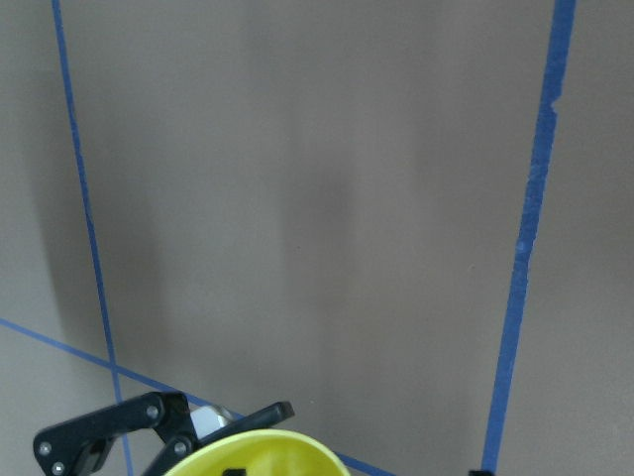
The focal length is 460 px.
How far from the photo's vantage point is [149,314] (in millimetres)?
454

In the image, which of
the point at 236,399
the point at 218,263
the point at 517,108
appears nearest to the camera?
the point at 517,108

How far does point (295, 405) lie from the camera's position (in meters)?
0.395

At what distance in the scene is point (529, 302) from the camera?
10.93 inches

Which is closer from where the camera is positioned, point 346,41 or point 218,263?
point 346,41

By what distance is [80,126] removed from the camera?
0.420 meters

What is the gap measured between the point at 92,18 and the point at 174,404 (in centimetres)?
32.5

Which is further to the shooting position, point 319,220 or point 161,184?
point 161,184

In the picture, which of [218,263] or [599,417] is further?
[218,263]

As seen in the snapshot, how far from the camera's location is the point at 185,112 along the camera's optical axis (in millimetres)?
358

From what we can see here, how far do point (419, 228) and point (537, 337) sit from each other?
0.098 metres

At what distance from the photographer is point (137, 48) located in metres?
0.362

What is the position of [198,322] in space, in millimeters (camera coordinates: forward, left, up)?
(423, 110, -80)

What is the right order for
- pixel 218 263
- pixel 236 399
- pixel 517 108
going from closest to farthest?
pixel 517 108, pixel 218 263, pixel 236 399

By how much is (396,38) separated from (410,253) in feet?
0.439

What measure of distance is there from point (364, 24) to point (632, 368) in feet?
0.836

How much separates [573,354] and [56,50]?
47.1cm

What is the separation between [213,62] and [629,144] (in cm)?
26.8

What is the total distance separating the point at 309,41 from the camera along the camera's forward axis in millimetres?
294

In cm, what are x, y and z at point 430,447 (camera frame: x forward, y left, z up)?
(34.3, -8.5, -15.9)

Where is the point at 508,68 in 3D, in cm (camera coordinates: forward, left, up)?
(24.8, -10.4, 9.1)

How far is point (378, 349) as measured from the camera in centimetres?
33.9

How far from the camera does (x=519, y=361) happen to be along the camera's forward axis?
0.291m
